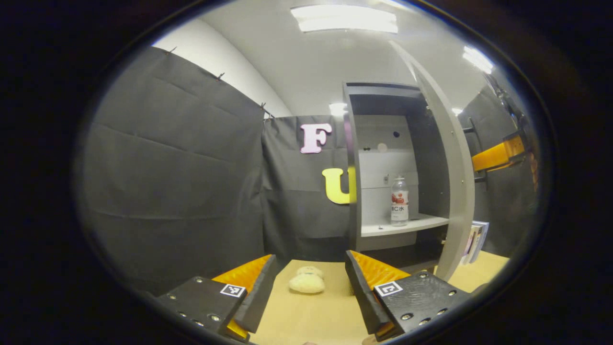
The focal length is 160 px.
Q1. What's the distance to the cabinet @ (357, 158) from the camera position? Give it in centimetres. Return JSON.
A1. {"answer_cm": 46.6}

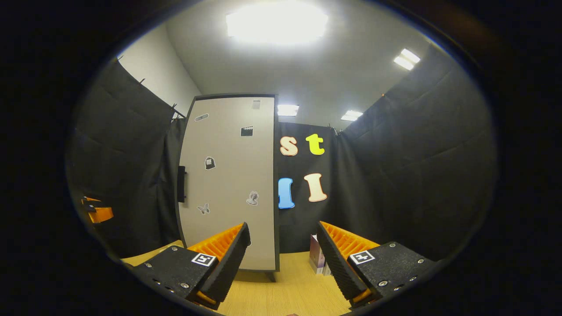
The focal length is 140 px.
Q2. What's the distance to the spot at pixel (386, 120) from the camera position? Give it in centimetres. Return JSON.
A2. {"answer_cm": 71.4}

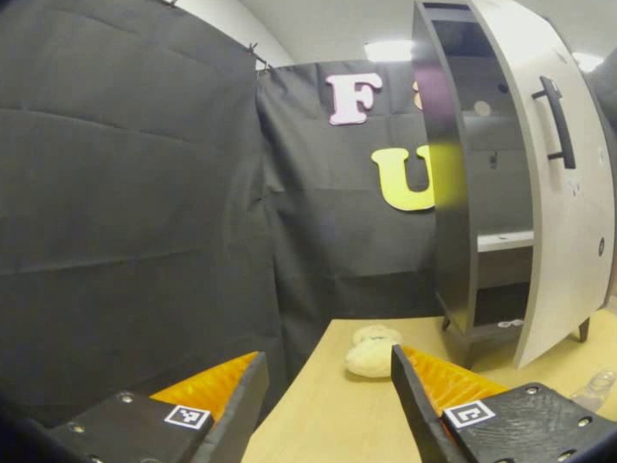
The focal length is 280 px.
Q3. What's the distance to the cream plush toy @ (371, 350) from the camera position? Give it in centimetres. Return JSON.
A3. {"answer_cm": 58.5}

